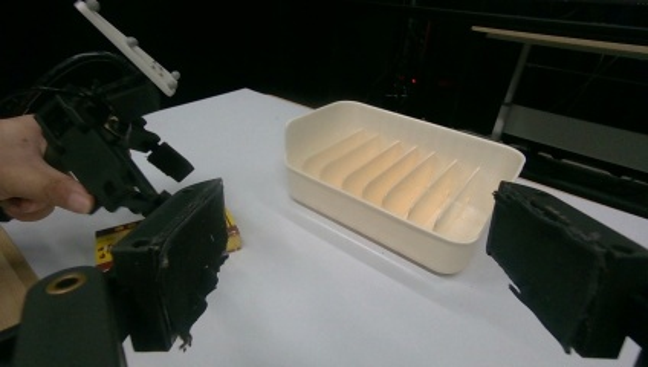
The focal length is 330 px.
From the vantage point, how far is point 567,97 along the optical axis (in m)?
1.639

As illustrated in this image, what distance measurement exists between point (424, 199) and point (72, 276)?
31.7 cm

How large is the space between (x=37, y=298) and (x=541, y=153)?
247.5 cm

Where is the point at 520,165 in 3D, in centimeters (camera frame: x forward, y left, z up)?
(32.3, -19.2, 1.7)

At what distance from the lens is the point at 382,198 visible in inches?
13.77

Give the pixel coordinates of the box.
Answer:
(115,237)

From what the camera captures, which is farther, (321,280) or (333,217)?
(333,217)

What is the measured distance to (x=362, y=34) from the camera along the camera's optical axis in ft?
5.291

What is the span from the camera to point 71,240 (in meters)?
0.331

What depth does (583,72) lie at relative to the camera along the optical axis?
1.552 metres

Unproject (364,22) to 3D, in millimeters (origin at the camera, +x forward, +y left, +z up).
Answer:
(1586, -197, 771)

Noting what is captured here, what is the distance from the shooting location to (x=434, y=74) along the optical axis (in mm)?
2151

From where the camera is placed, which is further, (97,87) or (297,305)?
(297,305)

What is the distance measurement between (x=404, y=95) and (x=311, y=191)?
178.4cm

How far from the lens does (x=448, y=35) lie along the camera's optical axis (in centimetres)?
200.6

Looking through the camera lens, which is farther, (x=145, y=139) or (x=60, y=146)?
(x=145, y=139)

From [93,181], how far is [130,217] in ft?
0.480

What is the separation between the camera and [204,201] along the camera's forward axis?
0.081 m

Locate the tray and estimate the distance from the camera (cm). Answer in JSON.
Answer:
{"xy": [398, 184], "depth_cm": 34.3}
